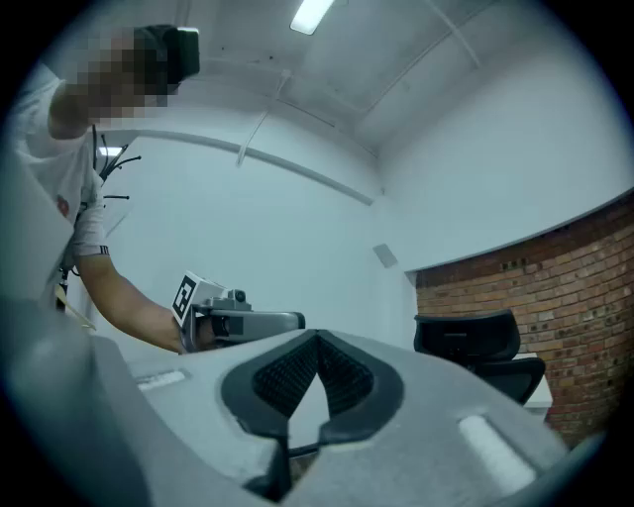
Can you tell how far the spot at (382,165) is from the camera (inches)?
66.9in
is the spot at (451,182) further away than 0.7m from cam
yes
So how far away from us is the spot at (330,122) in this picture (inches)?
61.1in
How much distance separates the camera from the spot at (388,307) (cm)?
123.1cm
